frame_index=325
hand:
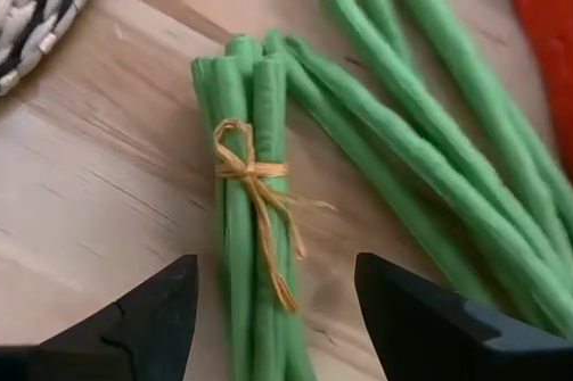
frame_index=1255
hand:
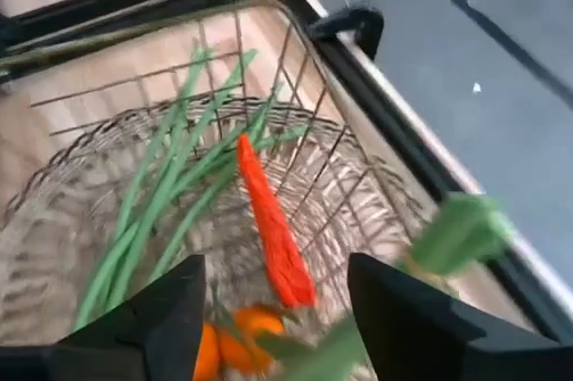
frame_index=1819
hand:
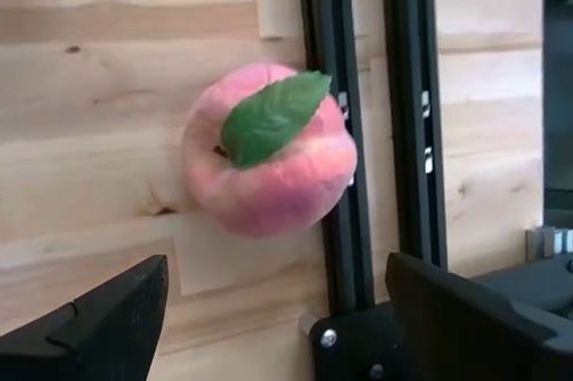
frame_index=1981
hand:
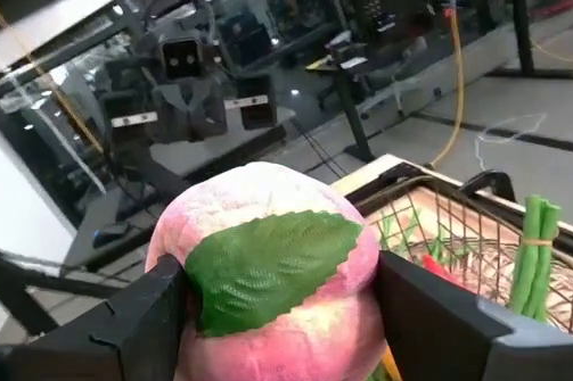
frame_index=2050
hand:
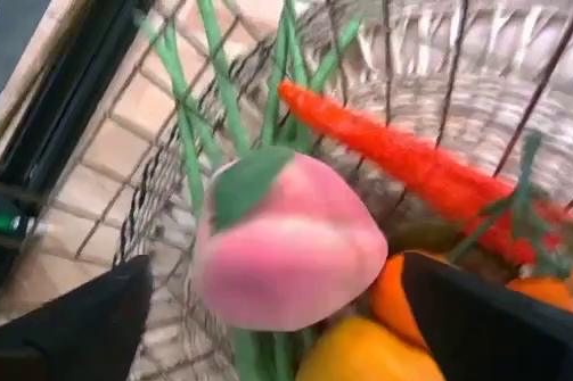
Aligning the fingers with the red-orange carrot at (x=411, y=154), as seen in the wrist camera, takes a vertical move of 0.8 in up.
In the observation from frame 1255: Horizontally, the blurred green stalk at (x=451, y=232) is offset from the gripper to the right.
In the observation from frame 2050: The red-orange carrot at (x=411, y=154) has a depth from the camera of 6.2 in.
